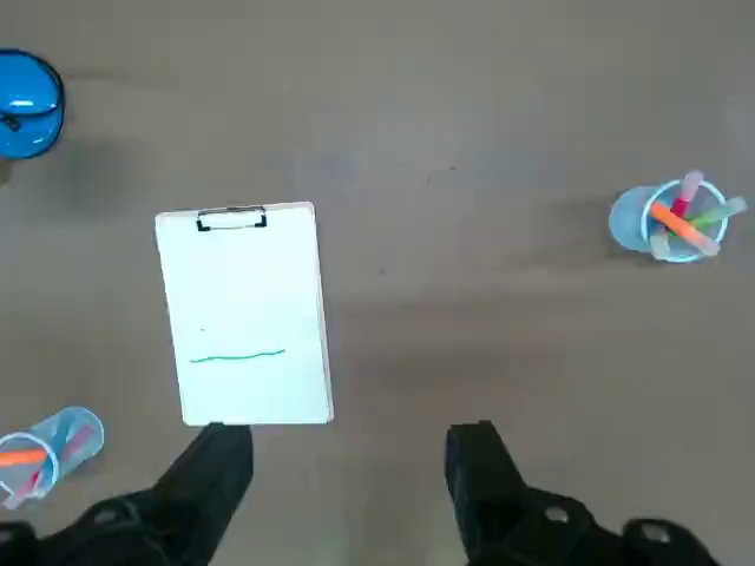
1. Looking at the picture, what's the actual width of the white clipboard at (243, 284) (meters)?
0.217 m
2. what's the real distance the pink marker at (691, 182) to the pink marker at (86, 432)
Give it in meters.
0.830 m
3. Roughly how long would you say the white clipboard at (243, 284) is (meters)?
0.307 m
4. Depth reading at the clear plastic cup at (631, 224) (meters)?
0.524 m
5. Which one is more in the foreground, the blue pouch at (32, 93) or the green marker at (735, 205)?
the green marker
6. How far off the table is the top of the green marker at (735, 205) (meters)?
0.106 m
